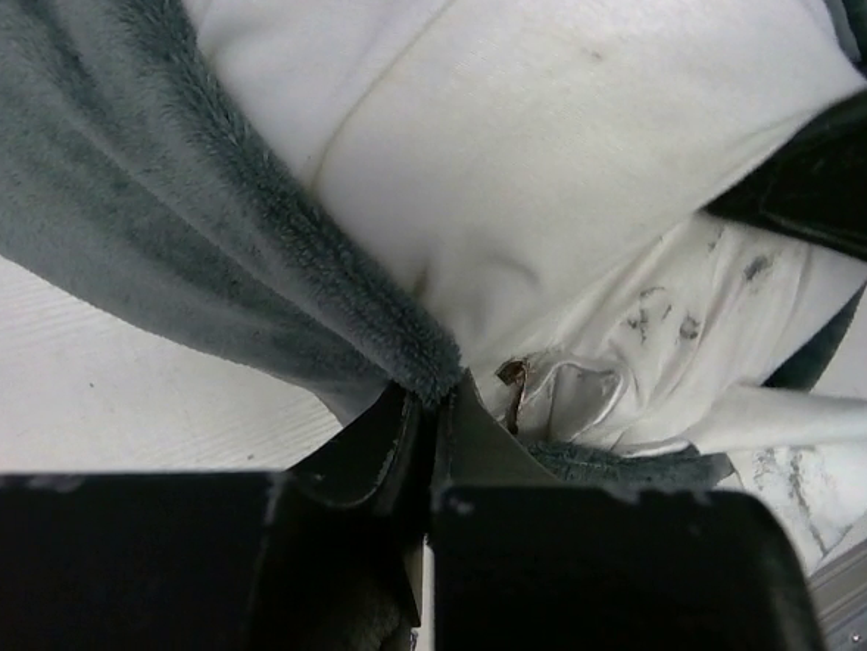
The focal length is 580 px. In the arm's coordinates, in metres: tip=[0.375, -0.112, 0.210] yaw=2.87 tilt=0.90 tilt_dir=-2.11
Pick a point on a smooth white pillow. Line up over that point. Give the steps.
Smooth white pillow: at (582, 137)
Spot straight below the gripper: (347, 321)
Offset right in the image ≈ 0.019 m
Offset up in the image ≈ 0.053 m
Image right, in the arm's axes = (cos(yaw), sin(yaw)) = (cos(2.87), sin(2.87)) = (-0.963, 0.268)
Image up, in the arm's axes = (-sin(yaw), cos(yaw)) = (-0.268, -0.963)
Move = offset right · image right + offset up · image up = 0.019 · (-0.963, 0.268) + 0.053 · (-0.268, -0.963) = (-0.033, -0.046) m
Target = tip + move = (0.375, -0.112) + (-0.033, -0.046) = (0.342, -0.158) m
Length of the move = √((-0.033)² + (-0.046)²) = 0.057 m
Lined up already (within 0.02 m)? 0.057 ≥ 0.02, so no
